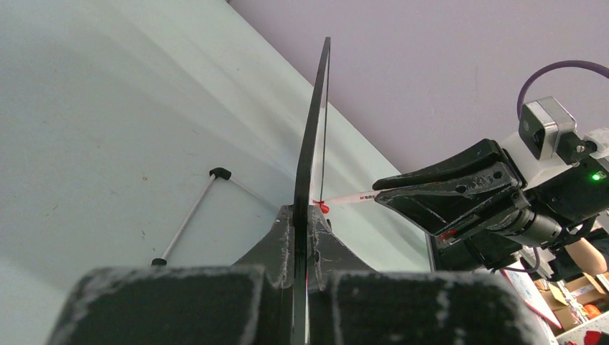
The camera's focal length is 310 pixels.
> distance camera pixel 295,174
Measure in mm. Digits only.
472
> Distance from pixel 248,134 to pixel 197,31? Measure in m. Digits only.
0.247
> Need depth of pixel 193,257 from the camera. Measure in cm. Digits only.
27.0
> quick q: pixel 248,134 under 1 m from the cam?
yes
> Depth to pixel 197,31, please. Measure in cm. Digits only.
54.9
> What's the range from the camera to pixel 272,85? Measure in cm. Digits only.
62.4
